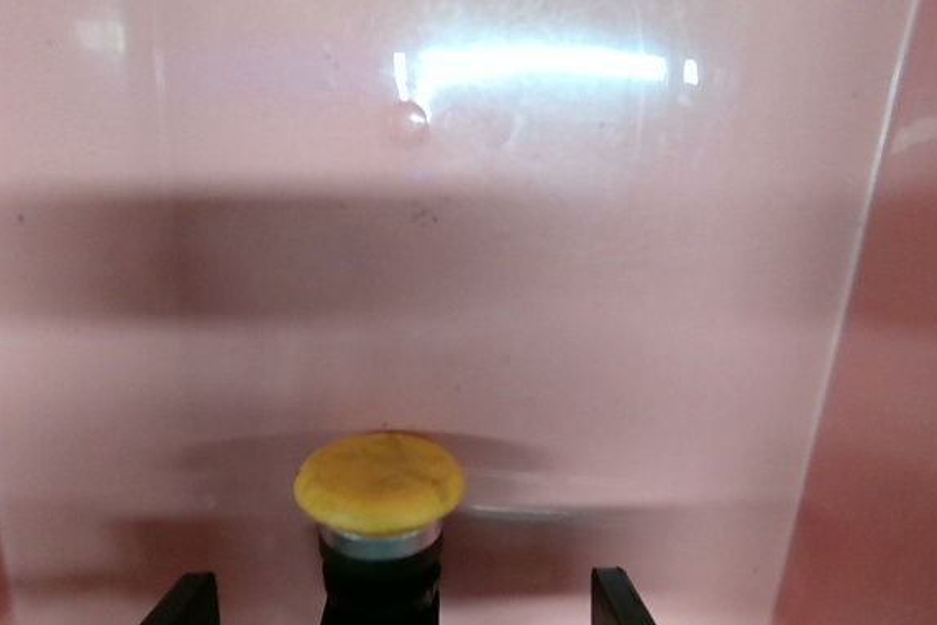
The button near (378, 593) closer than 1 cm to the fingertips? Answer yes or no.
No
